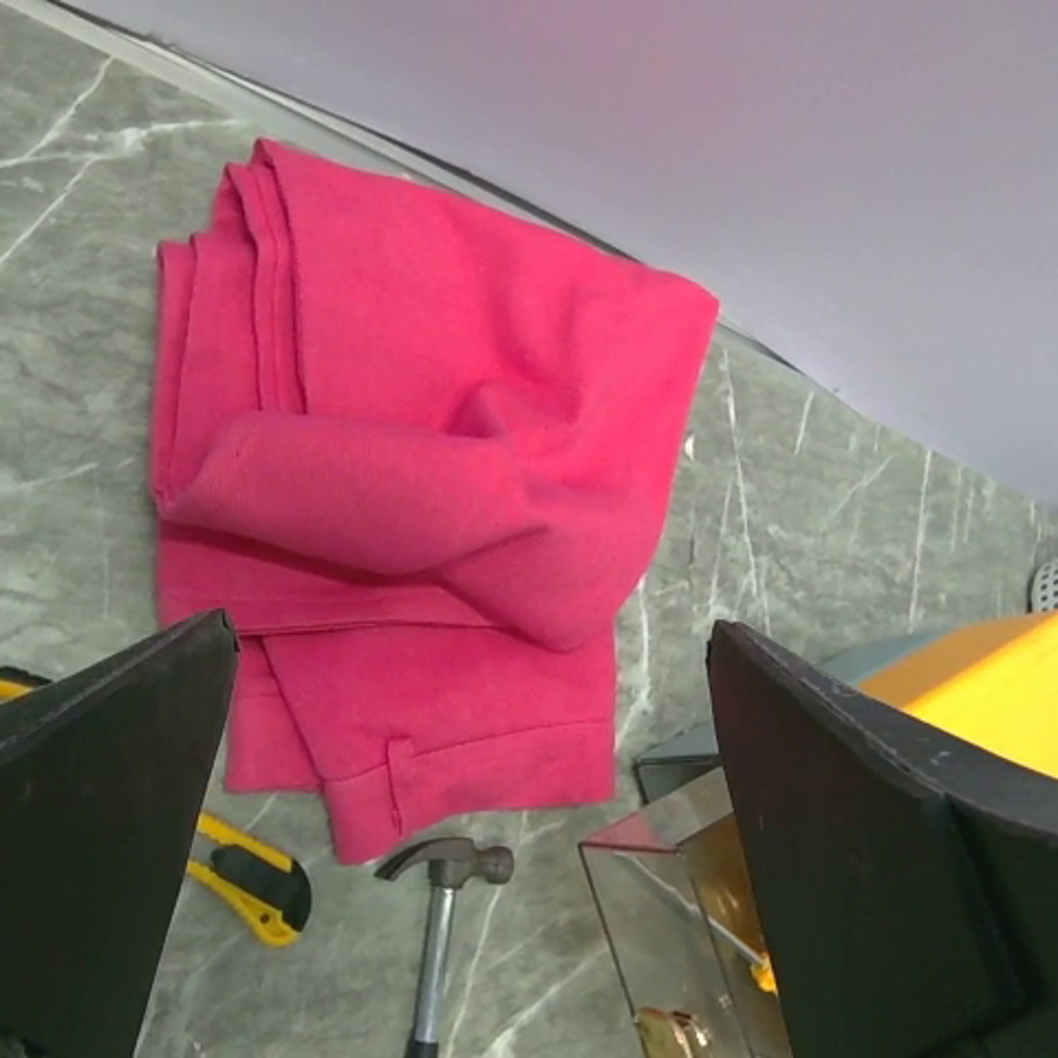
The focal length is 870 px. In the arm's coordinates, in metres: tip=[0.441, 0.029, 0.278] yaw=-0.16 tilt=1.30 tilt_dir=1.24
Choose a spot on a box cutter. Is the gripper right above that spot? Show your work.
Box cutter: at (254, 884)
Where the gripper would land: (160, 762)
Error right in the image ≈ 0.042 m
Error up in the image ≈ -0.047 m
Image right, in the arm's axes = (cos(yaw), sin(yaw)) = (cos(-0.16), sin(-0.16)) = (0.987, -0.159)
Image up, in the arm's axes = (-sin(yaw), cos(yaw)) = (0.159, 0.987)
Move = error right * image right + error up * image up = 0.042 * (0.987, -0.159) + (-0.047) * (0.159, 0.987) = (0.034, -0.053) m
Target = tip + move = (0.441, 0.029) + (0.034, -0.053) = (0.475, -0.024) m
Distance to move = sqrt(0.034^2 + (-0.053)^2) = 0.063 m
Lined up (within 0.02 m)? 0.063 >= 0.02, so no
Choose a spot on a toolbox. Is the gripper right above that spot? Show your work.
Toolbox: at (1003, 704)
Where the gripper would land: (160, 762)
Error right in the image ≈ 0.377 m
Error up in the image ≈ 0.043 m
Image right, in the arm's axes = (cos(yaw), sin(yaw)) = (cos(-0.16), sin(-0.16)) = (0.987, -0.159)
Image up, in the arm's axes = (-sin(yaw), cos(yaw)) = (0.159, 0.987)
Move = error right * image right + error up * image up = 0.377 * (0.987, -0.159) + 0.043 * (0.159, 0.987) = (0.379, -0.018) m
Target = tip + move = (0.441, 0.029) + (0.379, -0.018) = (0.820, 0.011) m
Distance to move = sqrt(0.379^2 + (-0.018)^2) = 0.379 m
Lined up (within 0.02 m)? 0.379 >= 0.02, so no
